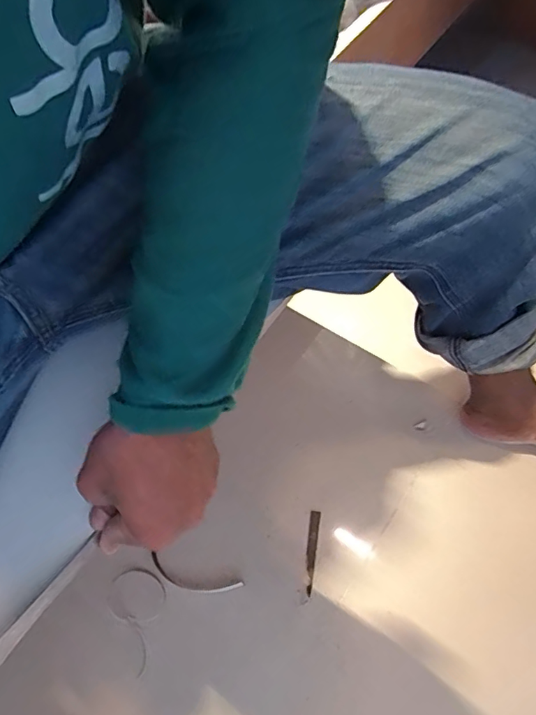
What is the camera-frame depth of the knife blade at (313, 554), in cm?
66.9
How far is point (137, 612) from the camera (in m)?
0.642
